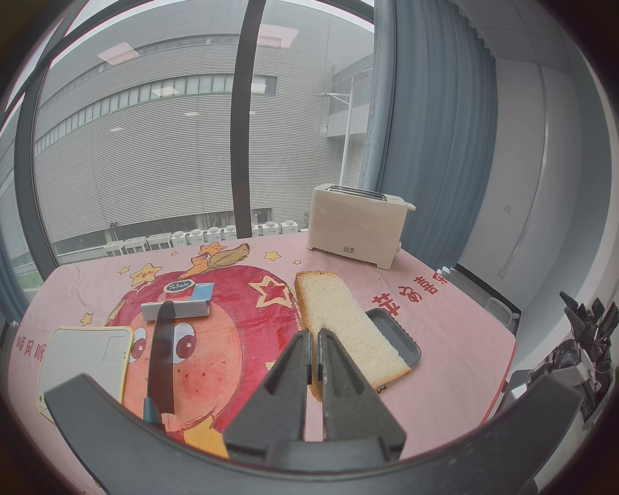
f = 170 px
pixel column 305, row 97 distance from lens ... 23.8 inches
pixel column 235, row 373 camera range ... 6.6 inches
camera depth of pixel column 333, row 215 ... 15.4 inches
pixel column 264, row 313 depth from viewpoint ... 10.2 inches
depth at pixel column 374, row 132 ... 25.3 inches
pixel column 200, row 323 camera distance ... 8.8 inches
